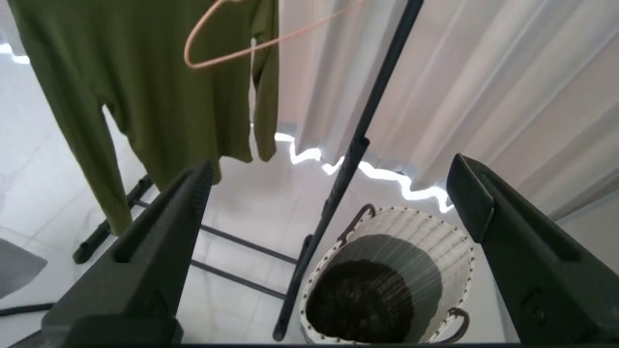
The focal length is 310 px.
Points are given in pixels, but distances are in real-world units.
Q1. The spot at pixel <40, 276> is how far from the spot at pixel <337, 141>?
A1. It comes to 1.20 metres.

Q2. Depth-wise, how much farther is the spot at pixel <293, 77> than the spot at pixel <40, 276>?
A2. The spot at pixel <293, 77> is 0.34 metres farther back.

Q3. quick q: the spot at pixel <573, 147> under 0.6 metres from the cam? (yes/no)
A3. no

Q4. How much distance separates the camera from the spot at pixel <322, 242>?
A4. Somewhere near 1.27 metres.

Q5. So how far away from us is the spot at pixel <337, 141> in this picture?
A5. Approximately 1.44 metres.

Q6. Give me the direct distance from the spot at pixel <573, 147> to the spot at pixel <591, 180>.
A6. 0.17 metres

Q7. At what distance from the camera does the spot at pixel <498, 148> appear?
A7. I'd estimate 1.29 metres.

Q8. If I drew a straight line from the spot at pixel <293, 77> to the spot at pixel <498, 148>, how long would it be?
A8. Approximately 0.91 metres.

